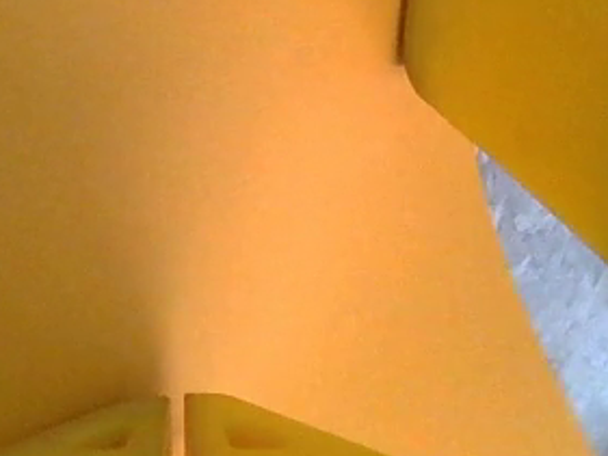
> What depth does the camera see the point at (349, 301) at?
0.123 metres
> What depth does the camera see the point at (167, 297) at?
0.087 metres
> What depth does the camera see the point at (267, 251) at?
0.099 metres
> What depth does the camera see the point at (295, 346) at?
0.114 metres
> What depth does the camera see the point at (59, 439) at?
0.078 metres
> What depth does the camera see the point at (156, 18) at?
0.069 metres
